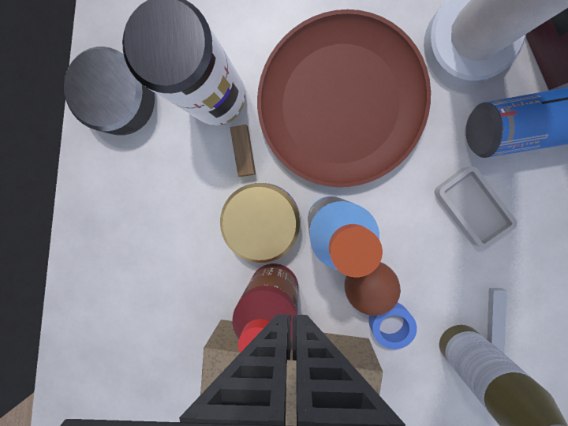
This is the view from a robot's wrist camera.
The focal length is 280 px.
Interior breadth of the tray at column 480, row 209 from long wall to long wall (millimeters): 36
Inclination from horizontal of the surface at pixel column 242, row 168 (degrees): 0
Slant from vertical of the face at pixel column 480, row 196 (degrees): 90
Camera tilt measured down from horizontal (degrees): 83
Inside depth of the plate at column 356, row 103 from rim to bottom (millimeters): 14
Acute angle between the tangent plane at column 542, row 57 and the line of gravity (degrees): 0
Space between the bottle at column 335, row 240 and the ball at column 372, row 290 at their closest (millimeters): 26
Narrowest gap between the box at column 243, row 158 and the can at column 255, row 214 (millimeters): 10
